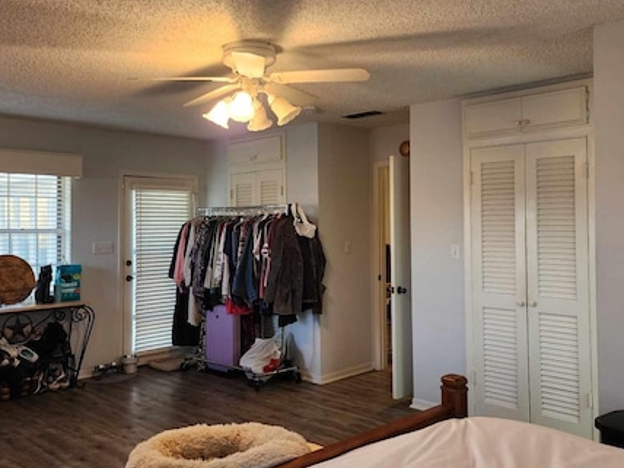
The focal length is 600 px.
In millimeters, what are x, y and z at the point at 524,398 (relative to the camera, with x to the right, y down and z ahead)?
(1385, 1078, 4034)

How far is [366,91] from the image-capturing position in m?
4.17

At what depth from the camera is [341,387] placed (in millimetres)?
5265

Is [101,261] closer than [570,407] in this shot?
No

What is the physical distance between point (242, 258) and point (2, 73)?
8.17ft

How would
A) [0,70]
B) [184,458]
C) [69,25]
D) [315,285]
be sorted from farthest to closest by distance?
[315,285], [0,70], [69,25], [184,458]

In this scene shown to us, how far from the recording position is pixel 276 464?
1.83 m

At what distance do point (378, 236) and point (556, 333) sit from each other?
223cm

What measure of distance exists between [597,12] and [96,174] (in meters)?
4.40

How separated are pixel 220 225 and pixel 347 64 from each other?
8.13 feet

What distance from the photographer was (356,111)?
4.90 metres

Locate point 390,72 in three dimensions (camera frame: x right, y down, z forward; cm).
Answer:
(48, -100, 368)

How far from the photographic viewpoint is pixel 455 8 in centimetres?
263

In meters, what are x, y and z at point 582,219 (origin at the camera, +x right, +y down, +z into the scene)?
(1.66, -0.09, 3.78)

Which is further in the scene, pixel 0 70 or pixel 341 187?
pixel 341 187

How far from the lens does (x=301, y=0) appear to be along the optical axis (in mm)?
2468

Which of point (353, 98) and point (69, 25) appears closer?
point (69, 25)

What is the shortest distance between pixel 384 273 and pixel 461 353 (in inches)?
61.0

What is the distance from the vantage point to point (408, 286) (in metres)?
4.93

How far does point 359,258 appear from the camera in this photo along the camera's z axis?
577 centimetres

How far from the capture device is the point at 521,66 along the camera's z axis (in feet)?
11.8

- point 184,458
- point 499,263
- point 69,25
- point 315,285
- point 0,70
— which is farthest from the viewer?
point 315,285

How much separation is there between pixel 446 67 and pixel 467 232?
1245 millimetres
